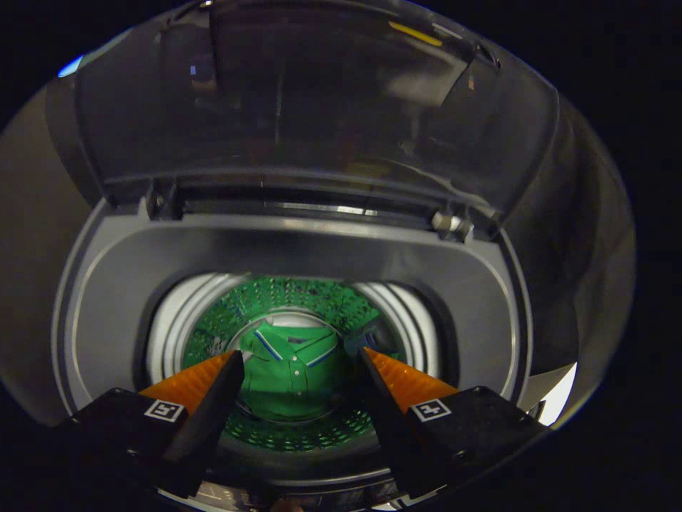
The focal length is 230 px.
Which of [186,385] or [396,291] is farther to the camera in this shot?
[396,291]

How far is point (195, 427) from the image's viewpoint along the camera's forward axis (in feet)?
0.165

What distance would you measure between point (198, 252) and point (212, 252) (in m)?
0.011

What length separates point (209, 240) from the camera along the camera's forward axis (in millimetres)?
136

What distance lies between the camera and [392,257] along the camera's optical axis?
0.169 m

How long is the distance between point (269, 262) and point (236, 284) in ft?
0.144

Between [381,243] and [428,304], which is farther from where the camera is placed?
[428,304]

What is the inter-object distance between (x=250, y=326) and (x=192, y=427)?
136 mm

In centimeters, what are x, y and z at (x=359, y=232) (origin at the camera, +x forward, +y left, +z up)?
(14.7, -1.2, 1.7)

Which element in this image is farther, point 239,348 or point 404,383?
point 239,348

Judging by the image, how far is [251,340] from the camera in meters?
0.178

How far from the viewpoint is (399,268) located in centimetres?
18.1

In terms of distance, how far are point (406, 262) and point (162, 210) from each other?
18.4 centimetres

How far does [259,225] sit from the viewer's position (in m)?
0.134

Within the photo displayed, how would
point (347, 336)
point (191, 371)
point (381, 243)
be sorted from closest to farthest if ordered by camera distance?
point (191, 371), point (381, 243), point (347, 336)

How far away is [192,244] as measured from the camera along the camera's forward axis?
13.6 centimetres

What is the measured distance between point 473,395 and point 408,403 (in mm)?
32

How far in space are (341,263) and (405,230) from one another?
5.4 cm

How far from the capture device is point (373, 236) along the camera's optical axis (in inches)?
5.86

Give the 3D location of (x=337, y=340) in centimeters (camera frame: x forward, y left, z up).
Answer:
(19.7, 0.1, -8.7)

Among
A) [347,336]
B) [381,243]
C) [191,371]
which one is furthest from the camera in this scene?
[347,336]

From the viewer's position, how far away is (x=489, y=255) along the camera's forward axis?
171mm

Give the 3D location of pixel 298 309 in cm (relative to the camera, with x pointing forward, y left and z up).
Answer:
(19.9, 3.7, -5.5)
